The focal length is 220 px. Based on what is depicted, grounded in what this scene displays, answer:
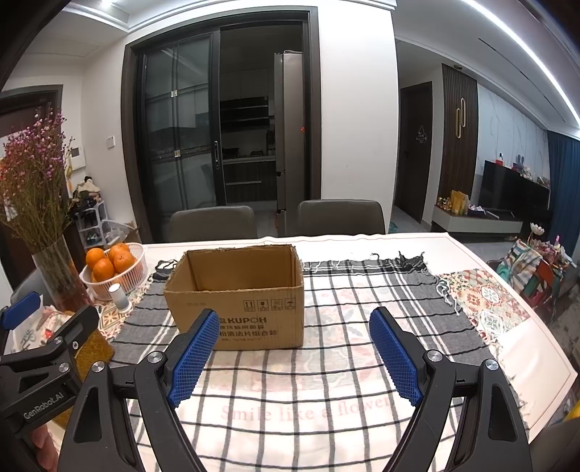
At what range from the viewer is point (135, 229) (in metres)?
1.575

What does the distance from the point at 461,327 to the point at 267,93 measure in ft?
12.195

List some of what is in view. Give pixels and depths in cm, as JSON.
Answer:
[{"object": "cardboard box", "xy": [239, 291], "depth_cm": 32.0}]

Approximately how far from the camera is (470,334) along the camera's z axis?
1.212 ft

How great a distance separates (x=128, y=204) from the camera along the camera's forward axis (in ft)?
4.929

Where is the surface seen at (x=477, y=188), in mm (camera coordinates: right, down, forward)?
(2592, -872, 2271)

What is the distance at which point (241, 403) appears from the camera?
295 millimetres

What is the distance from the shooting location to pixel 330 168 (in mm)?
1506

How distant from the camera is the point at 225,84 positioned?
2747 mm

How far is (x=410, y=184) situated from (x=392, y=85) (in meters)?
2.227

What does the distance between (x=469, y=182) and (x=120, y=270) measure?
3.533 metres

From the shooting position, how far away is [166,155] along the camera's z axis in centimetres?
146.5

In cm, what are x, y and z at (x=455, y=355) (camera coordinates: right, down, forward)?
(33.6, 21.8, 33.5)

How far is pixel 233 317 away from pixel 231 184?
11.085ft

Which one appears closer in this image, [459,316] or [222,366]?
[222,366]

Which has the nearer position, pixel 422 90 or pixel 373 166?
pixel 373 166

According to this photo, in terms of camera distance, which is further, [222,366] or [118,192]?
[118,192]

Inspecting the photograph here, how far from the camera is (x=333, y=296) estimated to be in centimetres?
53.6
